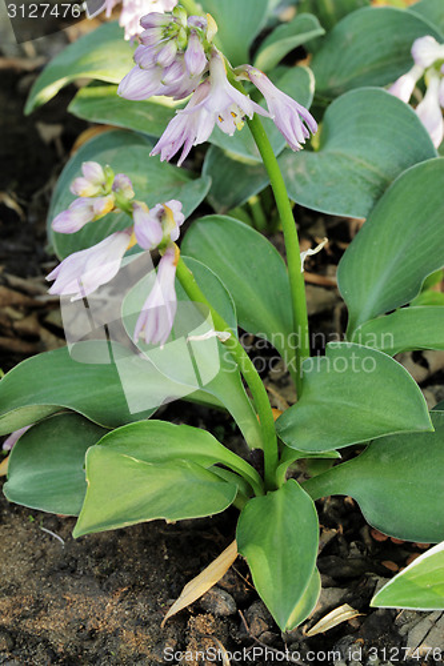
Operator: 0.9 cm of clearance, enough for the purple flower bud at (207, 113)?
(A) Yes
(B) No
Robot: B
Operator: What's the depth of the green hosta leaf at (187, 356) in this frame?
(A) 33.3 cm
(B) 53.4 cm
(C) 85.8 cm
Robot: B
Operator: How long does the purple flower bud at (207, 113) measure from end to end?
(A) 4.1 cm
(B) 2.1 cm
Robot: A
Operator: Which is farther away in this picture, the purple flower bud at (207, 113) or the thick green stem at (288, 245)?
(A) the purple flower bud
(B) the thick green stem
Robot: B
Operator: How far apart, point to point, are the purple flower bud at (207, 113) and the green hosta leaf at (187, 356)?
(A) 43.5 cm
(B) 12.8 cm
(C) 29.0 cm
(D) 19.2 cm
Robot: B
